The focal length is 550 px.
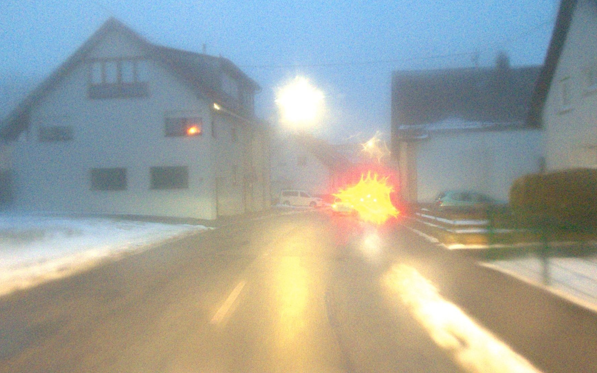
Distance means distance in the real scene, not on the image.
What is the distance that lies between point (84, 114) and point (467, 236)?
22517 millimetres

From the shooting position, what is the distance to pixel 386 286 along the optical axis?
9.12m

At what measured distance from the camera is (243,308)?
279 inches

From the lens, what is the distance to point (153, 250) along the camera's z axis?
13855mm

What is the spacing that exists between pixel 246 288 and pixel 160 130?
2149cm

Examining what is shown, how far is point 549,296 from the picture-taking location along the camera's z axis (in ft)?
24.3

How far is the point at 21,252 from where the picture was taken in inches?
413

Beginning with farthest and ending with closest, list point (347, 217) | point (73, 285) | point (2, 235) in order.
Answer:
1. point (347, 217)
2. point (2, 235)
3. point (73, 285)

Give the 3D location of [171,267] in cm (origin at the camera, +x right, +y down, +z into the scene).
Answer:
(-252, 153, 1083)

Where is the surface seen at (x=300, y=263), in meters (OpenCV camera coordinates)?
(0.04, 1.57, 11.66)

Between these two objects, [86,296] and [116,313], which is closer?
[116,313]

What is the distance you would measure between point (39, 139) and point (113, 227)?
15.8 metres

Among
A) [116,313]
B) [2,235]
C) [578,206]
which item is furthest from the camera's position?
[578,206]

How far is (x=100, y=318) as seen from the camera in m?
6.35

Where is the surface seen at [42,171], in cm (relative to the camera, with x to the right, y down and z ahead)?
(-1380, -75, 2946)

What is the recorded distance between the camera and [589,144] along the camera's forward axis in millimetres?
19799

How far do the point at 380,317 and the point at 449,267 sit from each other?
461 cm

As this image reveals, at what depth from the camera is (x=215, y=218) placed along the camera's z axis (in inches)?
1133

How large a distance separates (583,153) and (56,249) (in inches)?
713

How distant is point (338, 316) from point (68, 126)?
2629 cm

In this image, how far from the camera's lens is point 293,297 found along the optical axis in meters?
7.78

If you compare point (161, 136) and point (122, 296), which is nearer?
point (122, 296)

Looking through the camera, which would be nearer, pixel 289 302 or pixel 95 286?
pixel 289 302
